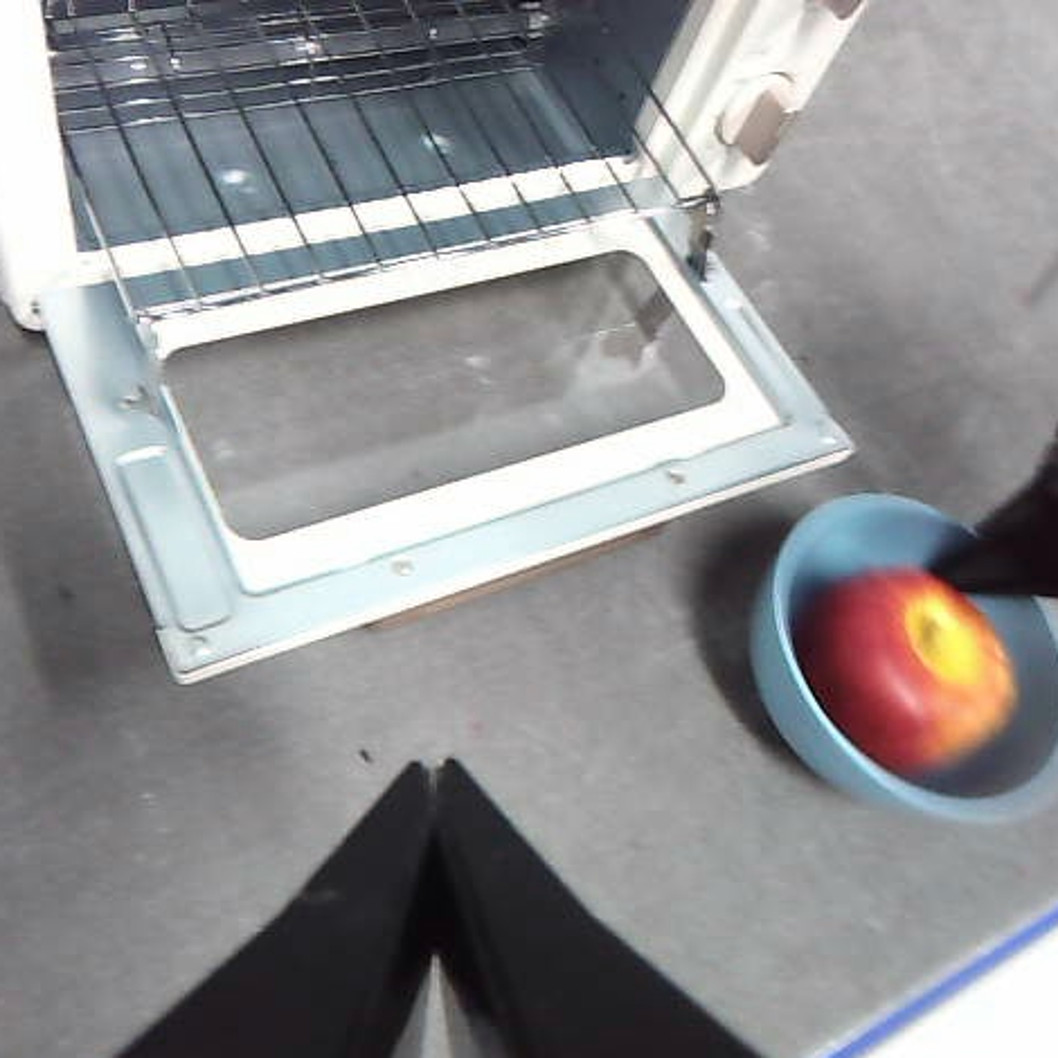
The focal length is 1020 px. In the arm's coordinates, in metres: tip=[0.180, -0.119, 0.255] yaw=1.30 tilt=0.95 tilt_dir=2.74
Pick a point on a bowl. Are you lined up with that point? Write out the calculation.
Bowl: at (856, 534)
Going straight down, the gripper lands at: (303, 1049)
Error right in the image ≈ 0.208 m
Error up in the image ≈ 0.188 m
Image right, in the arm's axes = (cos(yaw), sin(yaw)) = (cos(1.30), sin(1.30)) = (0.267, 0.964)
Image up, in the arm's axes = (-sin(yaw), cos(yaw)) = (-0.964, 0.267)
Move = error right * image right + error up * image up = 0.208 * (0.267, 0.964) + 0.188 * (-0.964, 0.267) = (-0.126, 0.251) m
New position = tip + move = (0.180, -0.119) + (-0.126, 0.251) = (0.054, 0.132) m
Length of the move = sqrt((-0.126)^2 + 0.251^2) = 0.281 m
Lined up (within 0.02 m)? 0.281 >= 0.02, so no
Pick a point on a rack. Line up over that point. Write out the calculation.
Rack: at (262, 147)
Going straight down, the gripper lands at: (303, 1049)
Error right in the image ≈ -0.047 m
Error up in the image ≈ 0.368 m
Image right, in the arm's axes = (cos(yaw), sin(yaw)) = (cos(1.30), sin(1.30)) = (0.267, 0.964)
Image up, in the arm's axes = (-sin(yaw), cos(yaw)) = (-0.964, 0.267)
Move = error right * image right + error up * image up = -0.047 * (0.267, 0.964) + 0.368 * (-0.964, 0.267) = (-0.367, 0.053) m
New position = tip + move = (0.180, -0.119) + (-0.367, 0.053) = (-0.187, -0.066) m
Length of the move = sqrt((-0.367)^2 + 0.053^2) = 0.371 m
Lined up to begin with (within 0.02 m)? 0.371 >= 0.02, so no
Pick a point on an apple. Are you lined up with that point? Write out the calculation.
Apple: at (906, 665)
Going straight down, the gripper lands at: (303, 1049)
Error right in the image ≈ 0.198 m
Error up in the image ≈ 0.117 m
Image right, in the arm's axes = (cos(yaw), sin(yaw)) = (cos(1.30), sin(1.30)) = (0.267, 0.964)
Image up, in the arm's axes = (-sin(yaw), cos(yaw)) = (-0.964, 0.267)
Move = error right * image right + error up * image up = 0.198 * (0.267, 0.964) + 0.117 * (-0.964, 0.267) = (-0.060, 0.222) m
New position = tip + move = (0.180, -0.119) + (-0.060, 0.222) = (0.120, 0.103) m
Length of the move = sqrt((-0.060)^2 + 0.222^2) = 0.230 m
Lined up (within 0.02 m)? 0.230 >= 0.02, so no
